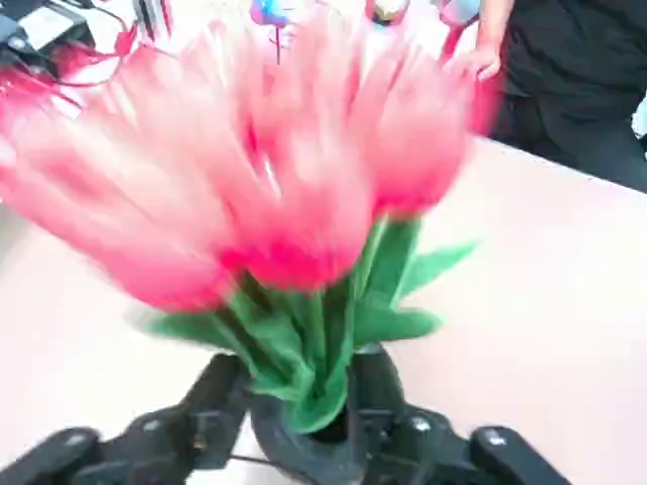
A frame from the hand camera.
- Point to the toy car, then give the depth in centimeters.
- I can't see the toy car here.
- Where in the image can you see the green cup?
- I can't answer that: there isn't a green cup in the photo.
